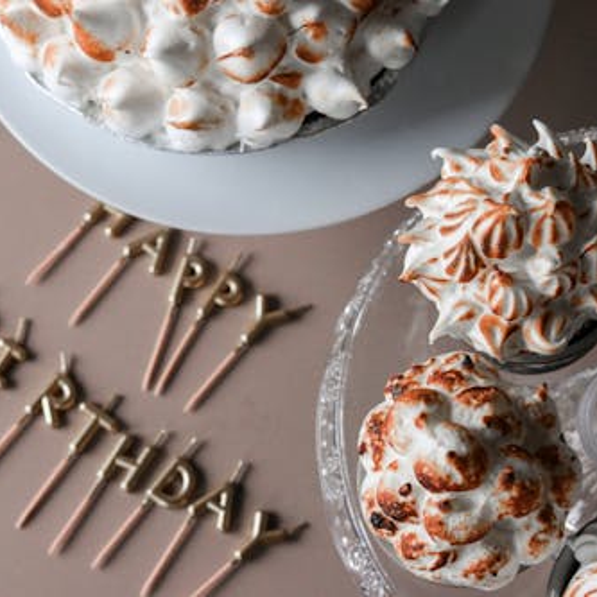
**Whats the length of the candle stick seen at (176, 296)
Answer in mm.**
64

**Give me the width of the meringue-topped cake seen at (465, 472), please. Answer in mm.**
75

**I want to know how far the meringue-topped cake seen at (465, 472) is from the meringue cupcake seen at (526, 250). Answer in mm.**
73

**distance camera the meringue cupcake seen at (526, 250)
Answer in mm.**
585

